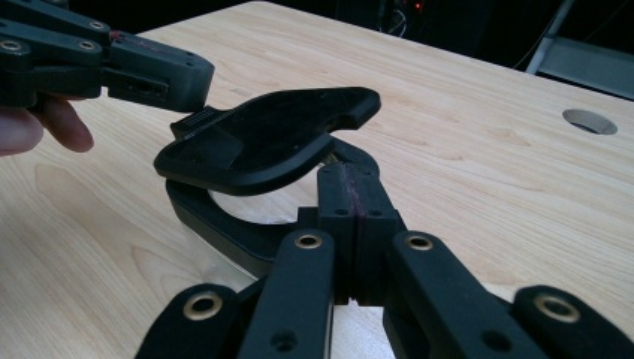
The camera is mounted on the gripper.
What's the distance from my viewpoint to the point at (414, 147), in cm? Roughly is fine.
29 centimeters
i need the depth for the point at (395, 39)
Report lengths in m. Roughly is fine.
0.49 meters
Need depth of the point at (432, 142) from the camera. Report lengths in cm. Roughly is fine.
30 centimeters
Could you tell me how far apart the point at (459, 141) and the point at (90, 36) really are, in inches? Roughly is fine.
11 inches
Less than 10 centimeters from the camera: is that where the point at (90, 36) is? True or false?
false
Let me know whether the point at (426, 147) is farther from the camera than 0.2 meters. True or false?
true
